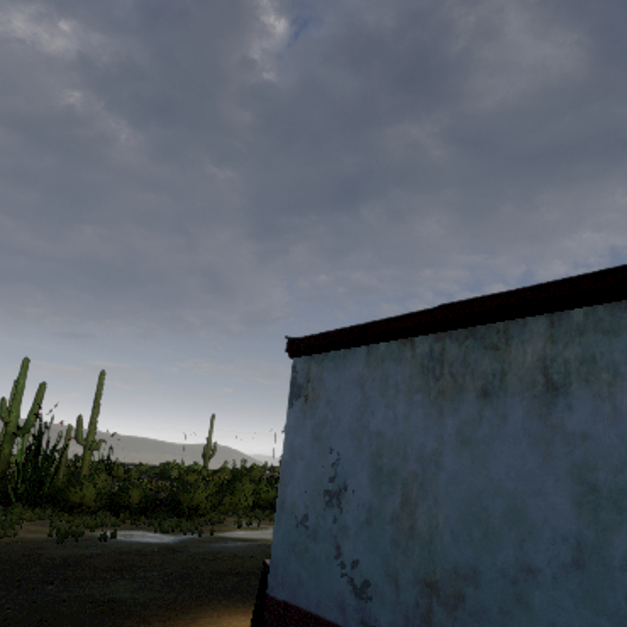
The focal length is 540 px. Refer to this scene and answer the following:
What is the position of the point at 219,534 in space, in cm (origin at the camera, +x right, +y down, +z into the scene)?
(-368, 908, 2240)

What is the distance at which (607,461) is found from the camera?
377cm

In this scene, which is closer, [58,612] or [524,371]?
[524,371]

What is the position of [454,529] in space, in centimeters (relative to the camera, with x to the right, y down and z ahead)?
(133, 202, 481)

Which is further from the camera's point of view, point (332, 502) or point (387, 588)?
point (332, 502)

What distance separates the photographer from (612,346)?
3951 mm

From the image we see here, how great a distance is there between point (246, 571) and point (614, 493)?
12401 mm

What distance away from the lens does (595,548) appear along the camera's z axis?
369 centimetres

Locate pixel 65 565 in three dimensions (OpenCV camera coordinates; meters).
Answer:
(-6.13, 6.41, 14.41)

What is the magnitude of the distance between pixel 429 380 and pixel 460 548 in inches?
65.8

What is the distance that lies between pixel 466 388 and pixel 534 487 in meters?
1.17

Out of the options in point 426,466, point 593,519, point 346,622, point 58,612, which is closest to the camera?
point 593,519

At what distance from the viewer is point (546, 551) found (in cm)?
400

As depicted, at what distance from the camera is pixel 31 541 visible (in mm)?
18979

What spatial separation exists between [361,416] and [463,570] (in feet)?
7.13

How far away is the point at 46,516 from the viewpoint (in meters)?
25.4

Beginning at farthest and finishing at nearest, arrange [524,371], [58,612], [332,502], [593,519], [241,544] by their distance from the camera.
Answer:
[241,544] > [58,612] > [332,502] > [524,371] > [593,519]

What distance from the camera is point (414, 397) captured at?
5.67m

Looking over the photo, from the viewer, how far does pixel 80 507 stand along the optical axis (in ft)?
86.3

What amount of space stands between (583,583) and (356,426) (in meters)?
3.13

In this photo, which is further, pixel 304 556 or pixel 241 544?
pixel 241 544

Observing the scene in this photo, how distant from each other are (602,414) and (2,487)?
31.7 meters

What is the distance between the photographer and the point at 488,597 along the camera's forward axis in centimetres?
434
